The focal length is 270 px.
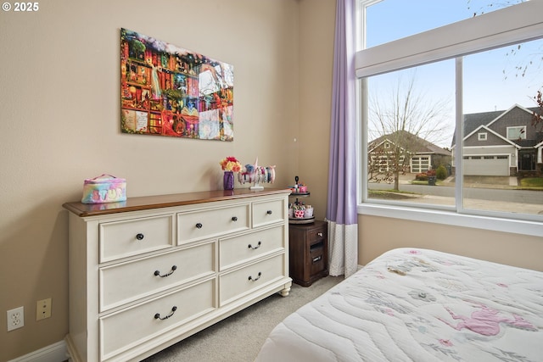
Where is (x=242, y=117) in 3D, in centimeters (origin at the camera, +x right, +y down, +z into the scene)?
(-29, -64, 275)

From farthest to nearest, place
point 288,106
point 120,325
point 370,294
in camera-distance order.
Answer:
point 288,106 → point 120,325 → point 370,294

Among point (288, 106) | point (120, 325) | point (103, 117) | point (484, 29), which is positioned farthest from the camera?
point (288, 106)

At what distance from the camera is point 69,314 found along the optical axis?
5.61 feet

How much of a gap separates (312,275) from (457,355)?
204 centimetres

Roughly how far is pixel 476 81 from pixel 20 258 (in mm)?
3556

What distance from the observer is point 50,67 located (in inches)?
64.2

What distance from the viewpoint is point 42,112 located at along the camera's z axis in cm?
161

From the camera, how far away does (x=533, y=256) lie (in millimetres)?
2016

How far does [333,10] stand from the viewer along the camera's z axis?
3059mm

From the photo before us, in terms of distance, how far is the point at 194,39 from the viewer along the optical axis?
2.33 meters

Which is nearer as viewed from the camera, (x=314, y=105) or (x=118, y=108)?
(x=118, y=108)

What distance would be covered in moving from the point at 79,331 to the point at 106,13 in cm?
199

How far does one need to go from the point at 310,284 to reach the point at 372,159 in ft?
4.93

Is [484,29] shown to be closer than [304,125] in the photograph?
Yes

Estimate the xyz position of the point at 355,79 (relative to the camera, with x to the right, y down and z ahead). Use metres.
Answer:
(0.90, -1.09, 2.93)

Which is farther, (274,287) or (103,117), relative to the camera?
(274,287)

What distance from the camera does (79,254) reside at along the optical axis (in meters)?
1.49

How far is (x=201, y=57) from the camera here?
92.7 inches

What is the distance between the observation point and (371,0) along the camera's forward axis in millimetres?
2939

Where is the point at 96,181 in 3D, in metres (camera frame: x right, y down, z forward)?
(-1.02, 0.00, 1.59)

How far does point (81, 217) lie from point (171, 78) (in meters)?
1.29

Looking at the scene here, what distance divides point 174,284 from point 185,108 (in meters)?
1.37
